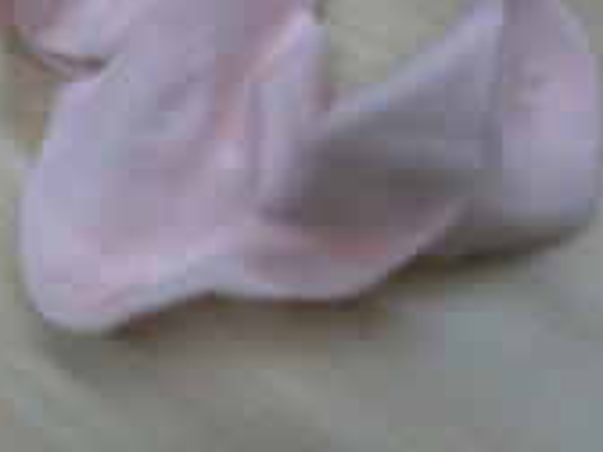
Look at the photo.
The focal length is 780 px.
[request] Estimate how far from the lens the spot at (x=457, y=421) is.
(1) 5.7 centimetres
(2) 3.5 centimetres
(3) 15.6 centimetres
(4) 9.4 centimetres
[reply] (3)
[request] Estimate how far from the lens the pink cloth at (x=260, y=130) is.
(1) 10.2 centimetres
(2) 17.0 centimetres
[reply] (2)
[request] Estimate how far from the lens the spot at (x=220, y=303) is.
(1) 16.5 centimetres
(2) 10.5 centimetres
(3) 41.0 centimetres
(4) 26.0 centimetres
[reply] (1)
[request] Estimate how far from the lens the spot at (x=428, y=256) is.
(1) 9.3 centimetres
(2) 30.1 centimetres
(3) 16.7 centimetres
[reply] (3)
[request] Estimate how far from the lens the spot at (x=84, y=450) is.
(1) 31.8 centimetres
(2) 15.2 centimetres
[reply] (2)
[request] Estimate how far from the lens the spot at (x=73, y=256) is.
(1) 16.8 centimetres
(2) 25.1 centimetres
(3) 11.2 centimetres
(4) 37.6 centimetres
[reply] (1)
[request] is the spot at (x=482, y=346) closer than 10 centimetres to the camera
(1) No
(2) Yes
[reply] (1)
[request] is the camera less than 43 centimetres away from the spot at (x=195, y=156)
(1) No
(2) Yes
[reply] (2)
